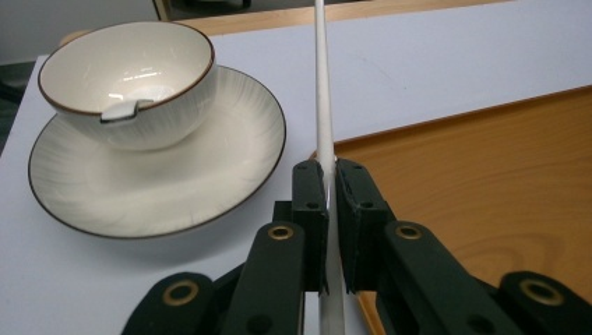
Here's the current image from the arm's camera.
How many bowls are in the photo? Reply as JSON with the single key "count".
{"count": 1}

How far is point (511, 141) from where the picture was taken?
~0.27 m.

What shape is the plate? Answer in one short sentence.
The plate is round.

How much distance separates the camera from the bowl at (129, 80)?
~0.25 m.

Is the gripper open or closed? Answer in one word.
Closed

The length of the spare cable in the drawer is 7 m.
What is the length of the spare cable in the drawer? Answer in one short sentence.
The spare cable in the drawer is 7 m long.

